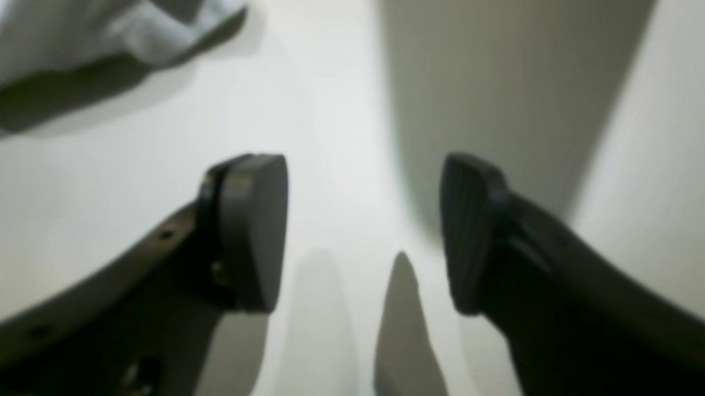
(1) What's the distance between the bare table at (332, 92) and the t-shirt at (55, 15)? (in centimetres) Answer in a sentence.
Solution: Measured point to point, the bare table at (332, 92) and the t-shirt at (55, 15) are 12.4 cm apart.
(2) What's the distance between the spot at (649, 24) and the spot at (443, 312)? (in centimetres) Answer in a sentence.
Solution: Measured point to point, the spot at (649, 24) and the spot at (443, 312) are 19.4 cm apart.
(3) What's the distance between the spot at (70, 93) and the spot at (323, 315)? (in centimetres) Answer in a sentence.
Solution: Measured point to point, the spot at (70, 93) and the spot at (323, 315) are 16.7 cm apart.
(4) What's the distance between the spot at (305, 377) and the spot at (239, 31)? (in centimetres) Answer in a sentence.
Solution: Measured point to point, the spot at (305, 377) and the spot at (239, 31) are 17.2 cm apart.
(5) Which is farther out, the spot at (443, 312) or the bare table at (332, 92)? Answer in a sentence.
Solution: Measured from the camera, the farther of the spot at (443, 312) and the bare table at (332, 92) is the bare table at (332, 92).
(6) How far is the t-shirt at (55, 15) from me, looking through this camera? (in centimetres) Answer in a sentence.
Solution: Measured from the camera, the t-shirt at (55, 15) is 16.7 cm away.
